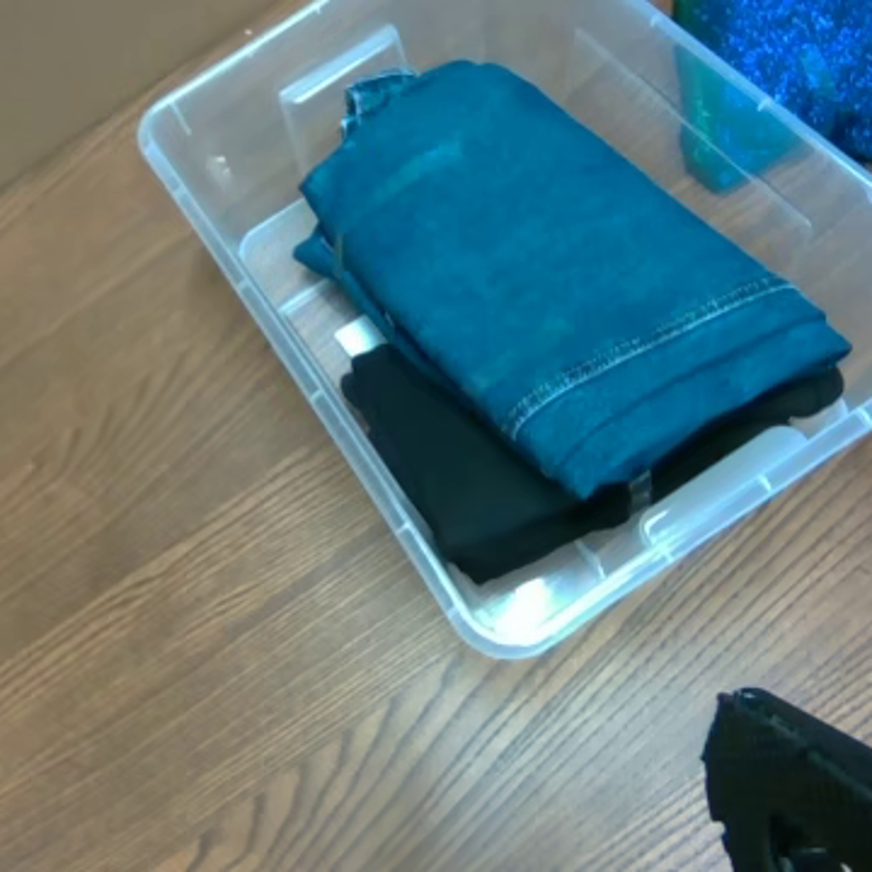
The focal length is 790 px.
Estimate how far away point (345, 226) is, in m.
0.49
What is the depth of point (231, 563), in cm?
50.3
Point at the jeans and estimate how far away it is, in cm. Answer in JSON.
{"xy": [609, 328], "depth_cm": 39.8}
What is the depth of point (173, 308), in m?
0.59
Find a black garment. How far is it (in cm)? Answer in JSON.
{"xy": [500, 512], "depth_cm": 40.6}
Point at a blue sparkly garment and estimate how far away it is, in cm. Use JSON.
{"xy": [844, 59], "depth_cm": 48.8}
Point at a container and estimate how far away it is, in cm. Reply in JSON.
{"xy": [236, 134], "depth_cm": 51.1}
